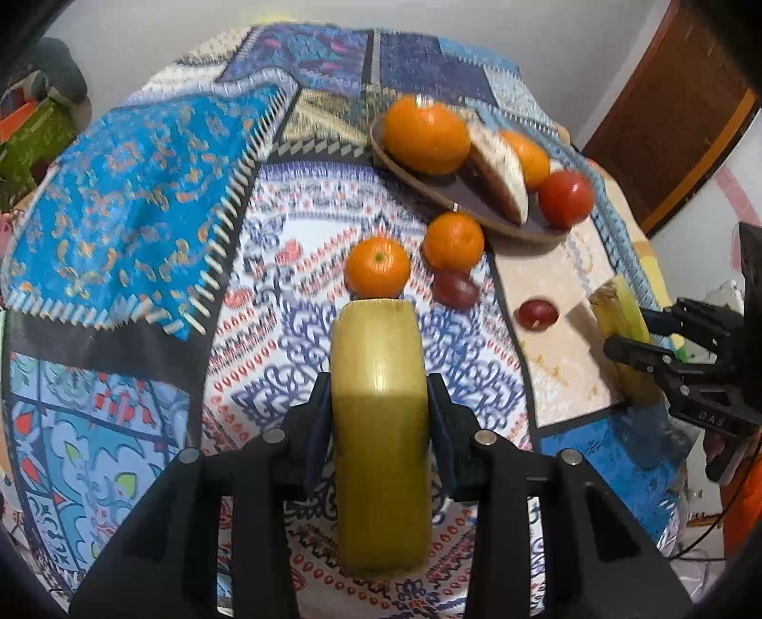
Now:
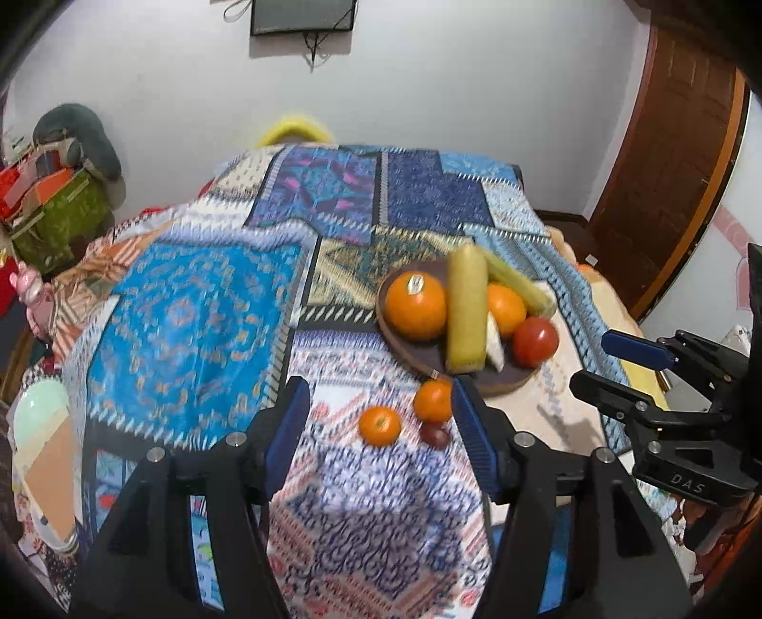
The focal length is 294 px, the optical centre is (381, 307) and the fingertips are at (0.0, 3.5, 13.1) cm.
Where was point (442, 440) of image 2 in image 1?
[467, 296]
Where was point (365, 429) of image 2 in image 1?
[359, 265]
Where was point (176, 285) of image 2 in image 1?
[124, 134]
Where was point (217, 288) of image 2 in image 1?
[171, 127]
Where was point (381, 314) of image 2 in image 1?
[376, 144]
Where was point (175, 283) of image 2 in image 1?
[122, 133]
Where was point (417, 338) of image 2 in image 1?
[424, 169]
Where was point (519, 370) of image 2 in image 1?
[546, 229]
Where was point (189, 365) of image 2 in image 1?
[121, 215]
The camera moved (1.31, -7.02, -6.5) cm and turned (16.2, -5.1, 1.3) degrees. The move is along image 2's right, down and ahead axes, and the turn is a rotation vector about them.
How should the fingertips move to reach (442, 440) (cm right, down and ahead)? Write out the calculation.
In image 1: (467, 296)
Lens distortion: too large to triangulate
Estimated depth ≈ 21.2 cm
Right of the camera ≈ 4.8 cm
Down from the camera ≈ 10.6 cm
Offset = (right, down, depth) − fingertips = (4.8, 10.6, 21.2) − (0.0, 3.5, 13.1) = (4.8, 7.1, 8.1) cm
Between the fingers? no
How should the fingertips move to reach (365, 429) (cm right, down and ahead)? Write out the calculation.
In image 1: (359, 265)
Lens distortion: too large to triangulate
Estimated depth ≈ 20.8 cm
Right of the camera ≈ -1.2 cm
Down from the camera ≈ 9.2 cm
Offset = (right, down, depth) − fingertips = (-1.2, 9.2, 20.8) − (0.0, 3.5, 13.1) = (-1.2, 5.7, 7.7) cm
Between the fingers? no
